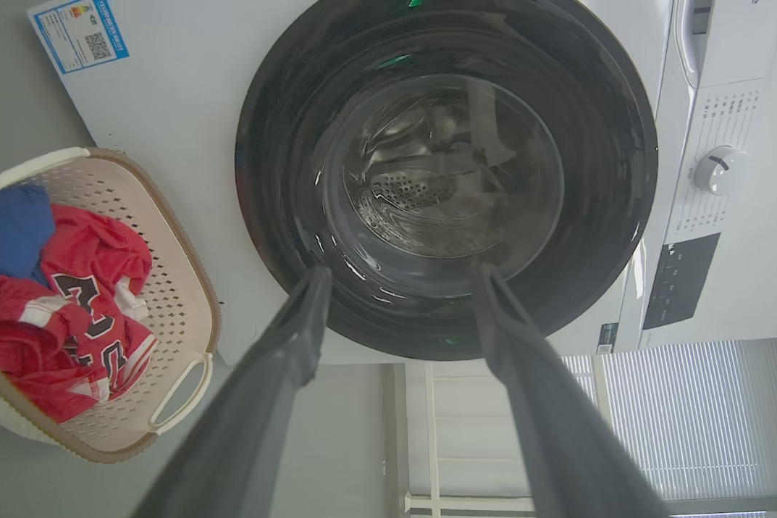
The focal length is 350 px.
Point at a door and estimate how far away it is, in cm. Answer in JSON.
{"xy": [607, 182], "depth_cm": 40.1}
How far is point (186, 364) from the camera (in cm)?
47.5
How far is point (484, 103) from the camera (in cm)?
41.3
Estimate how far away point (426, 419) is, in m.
1.920
